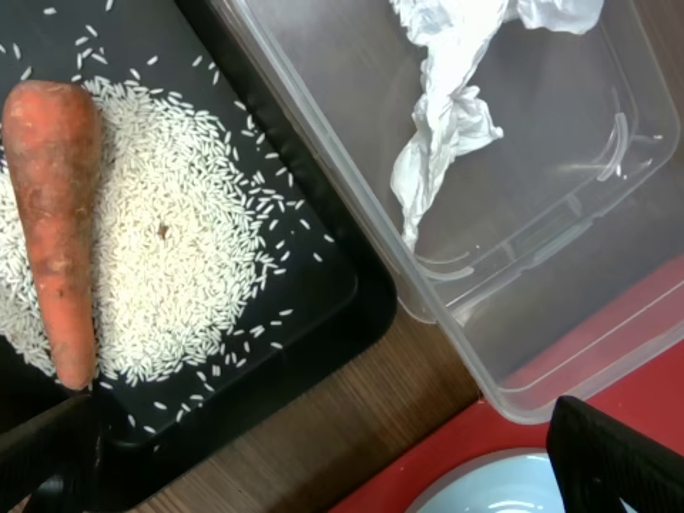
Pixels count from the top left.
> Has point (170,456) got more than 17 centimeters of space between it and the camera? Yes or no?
Yes
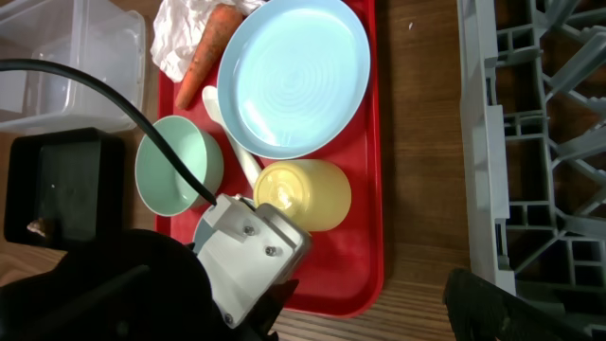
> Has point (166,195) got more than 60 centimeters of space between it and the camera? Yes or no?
No
